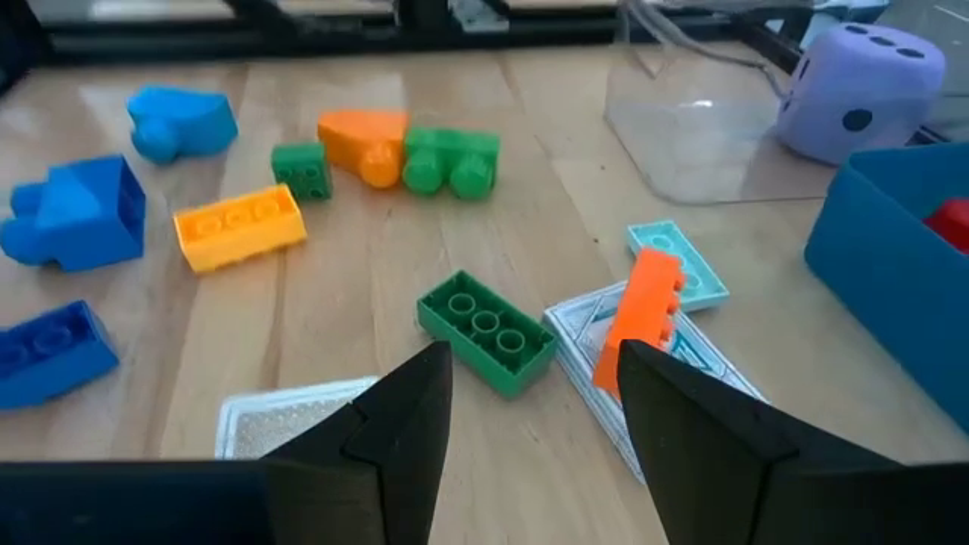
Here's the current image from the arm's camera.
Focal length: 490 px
Question: For an observer opposite the camera and looking at it, does the green brick seen at (485, 332) appear to the right of the small orange brick seen at (648, 317)?
Answer: yes

Question: On a slide of this picture viewed from its printed side, which way from the small orange brick seen at (648, 317) is the green brick seen at (485, 332), right or left?
Answer: left

